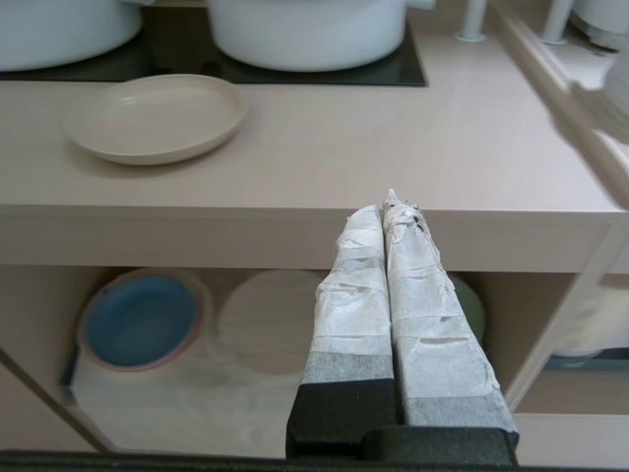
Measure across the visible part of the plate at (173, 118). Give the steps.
Actual span ≈ 20.1 cm
Edge pixels: (66, 131), (248, 109)
Span in pixels = √((248 - 66)² + (131 - 109)²) = 183 px
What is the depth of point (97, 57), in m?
0.648
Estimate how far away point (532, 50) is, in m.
0.636
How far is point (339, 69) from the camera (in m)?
0.616
